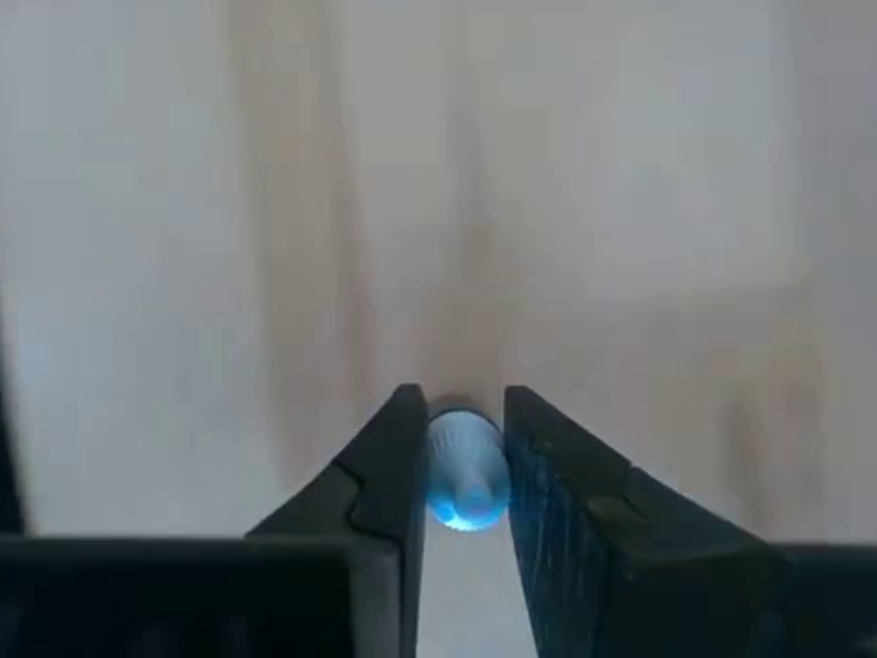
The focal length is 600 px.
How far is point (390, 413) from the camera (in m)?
0.09
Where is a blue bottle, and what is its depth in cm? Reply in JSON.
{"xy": [461, 473], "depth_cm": 9.3}
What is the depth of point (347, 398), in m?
0.14
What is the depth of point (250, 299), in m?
0.14
